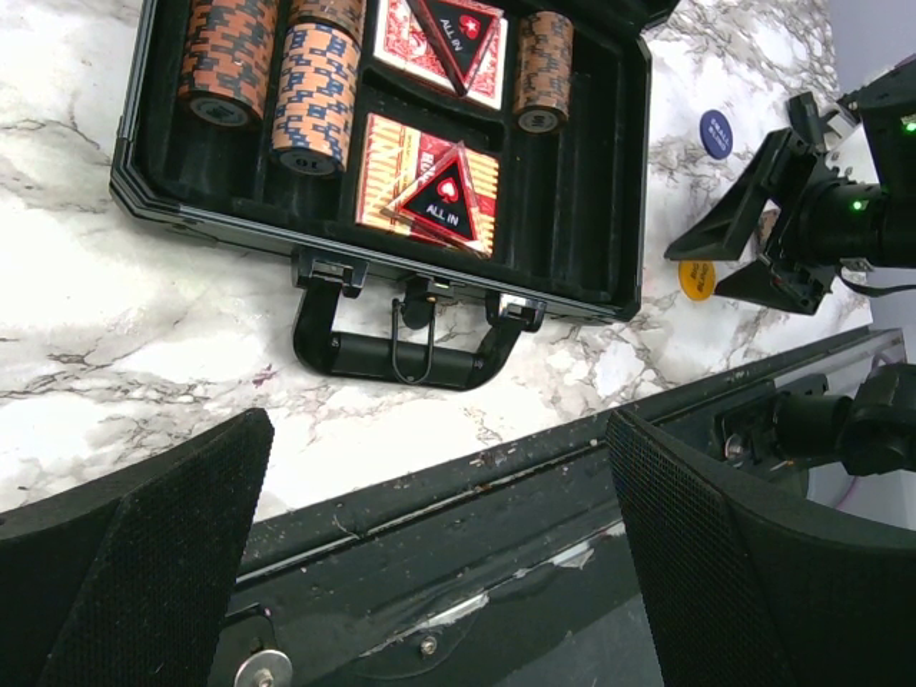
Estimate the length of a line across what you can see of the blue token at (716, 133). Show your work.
Physical span ≈ 4.8 cm
Endpoints: (716, 110), (716, 158)
Span in the image = 158 - 110 = 48 px
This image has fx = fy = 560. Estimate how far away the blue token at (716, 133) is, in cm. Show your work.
Depth = focal length · physical span / span in the image = 560 · 4.8 / 48 = 56.0 cm
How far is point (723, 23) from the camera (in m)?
0.558
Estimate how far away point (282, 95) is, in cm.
28.2
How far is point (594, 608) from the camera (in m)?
0.422
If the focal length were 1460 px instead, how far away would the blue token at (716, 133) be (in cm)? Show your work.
Depth = focal length · physical span / span in the image = 1460 · 4.8 / 48 = 146.0 cm
